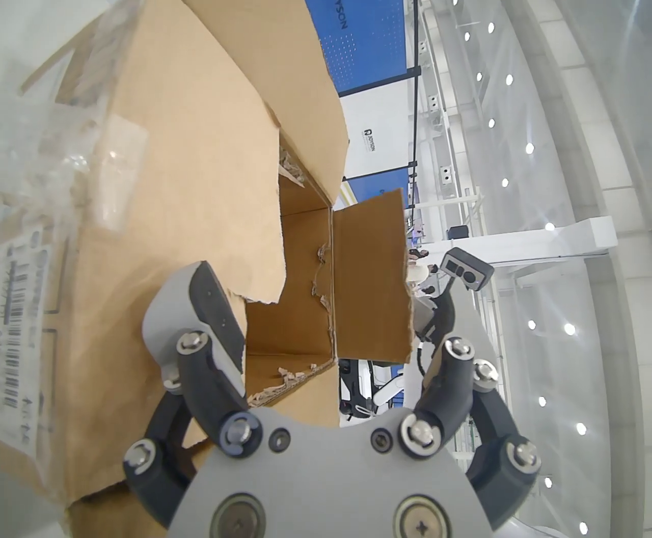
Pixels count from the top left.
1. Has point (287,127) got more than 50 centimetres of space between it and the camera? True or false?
false
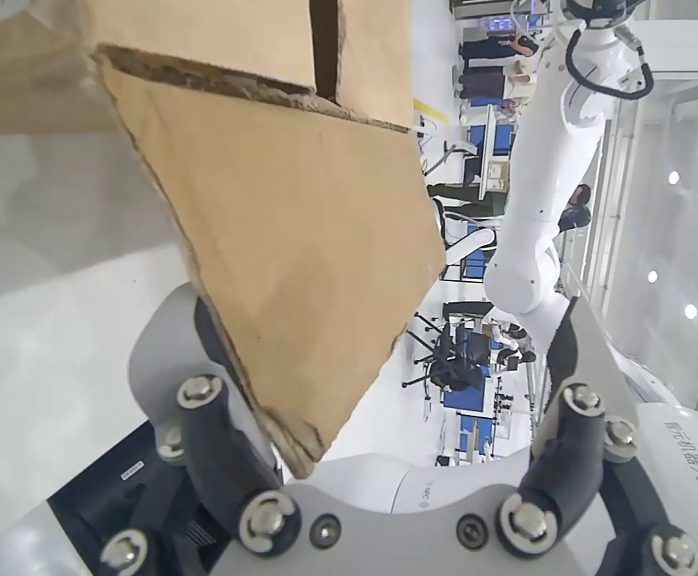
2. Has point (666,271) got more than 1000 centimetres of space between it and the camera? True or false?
false
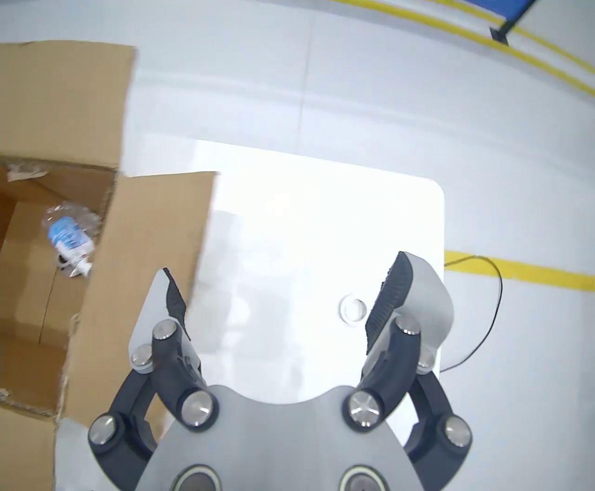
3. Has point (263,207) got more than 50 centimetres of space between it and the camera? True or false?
false
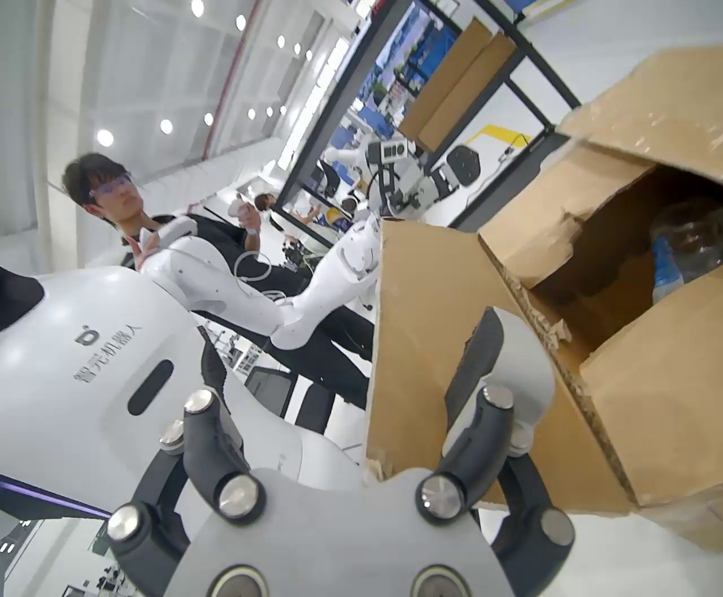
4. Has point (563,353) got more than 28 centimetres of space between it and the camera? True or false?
false
